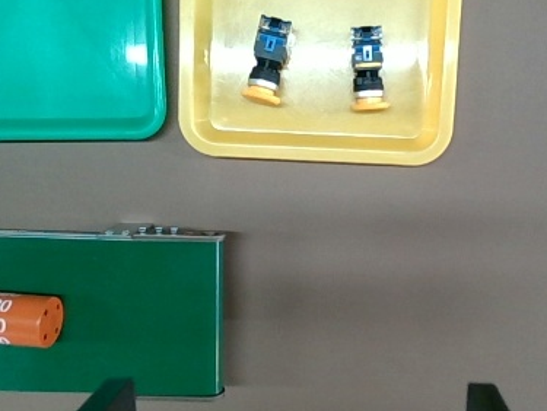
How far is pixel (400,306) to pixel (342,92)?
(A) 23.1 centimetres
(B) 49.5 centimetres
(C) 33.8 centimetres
(A)
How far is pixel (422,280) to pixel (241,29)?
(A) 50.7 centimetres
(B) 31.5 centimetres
(B)
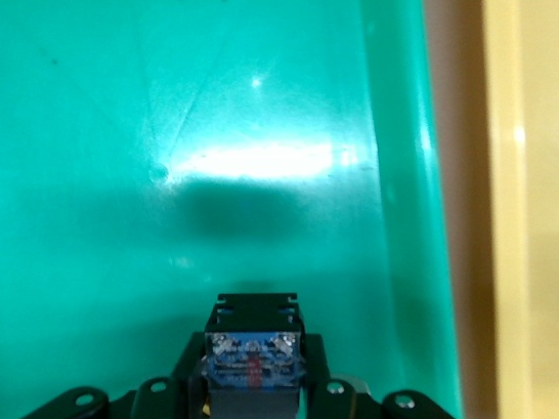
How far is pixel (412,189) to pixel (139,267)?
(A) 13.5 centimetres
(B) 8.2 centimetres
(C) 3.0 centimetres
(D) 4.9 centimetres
(A)
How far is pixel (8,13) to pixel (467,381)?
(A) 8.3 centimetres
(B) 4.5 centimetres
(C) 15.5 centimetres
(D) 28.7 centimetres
(D)
